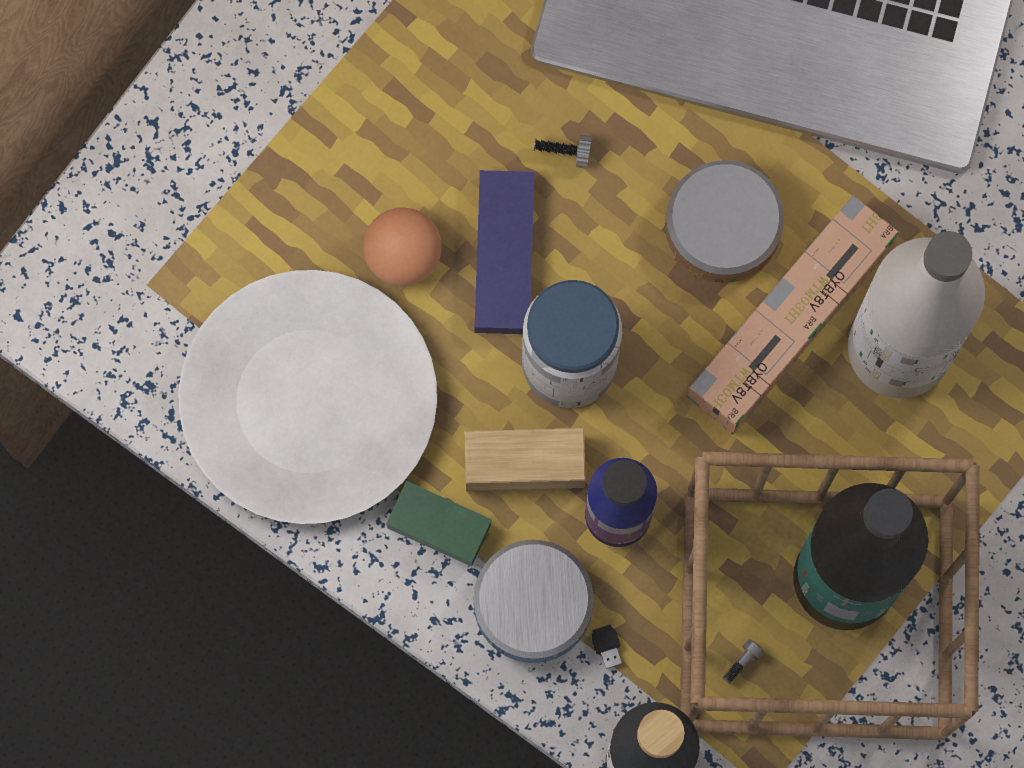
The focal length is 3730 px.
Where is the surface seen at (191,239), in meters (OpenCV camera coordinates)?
(-0.234, -0.106, 2.720)

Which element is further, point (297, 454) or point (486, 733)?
point (486, 733)

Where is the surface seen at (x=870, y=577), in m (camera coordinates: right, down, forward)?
(0.237, 0.128, 2.466)

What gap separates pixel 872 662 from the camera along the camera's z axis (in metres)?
2.66

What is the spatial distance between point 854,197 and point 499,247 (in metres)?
0.26

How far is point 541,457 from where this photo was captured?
265.5cm

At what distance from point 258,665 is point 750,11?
925mm

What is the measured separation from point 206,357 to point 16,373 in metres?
0.50

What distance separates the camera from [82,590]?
3.40 meters

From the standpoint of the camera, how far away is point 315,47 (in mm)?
2749

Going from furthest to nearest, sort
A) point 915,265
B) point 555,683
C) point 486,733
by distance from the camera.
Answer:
1. point 486,733
2. point 555,683
3. point 915,265

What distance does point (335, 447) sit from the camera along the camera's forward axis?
8.815 feet

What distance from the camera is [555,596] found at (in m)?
2.64

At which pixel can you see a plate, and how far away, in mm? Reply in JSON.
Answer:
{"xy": [307, 396], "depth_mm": 2694}

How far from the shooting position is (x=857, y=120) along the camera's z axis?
8.946ft

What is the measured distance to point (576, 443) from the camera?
2657mm

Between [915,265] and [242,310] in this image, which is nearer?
[915,265]

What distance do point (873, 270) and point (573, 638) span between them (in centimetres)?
35.3
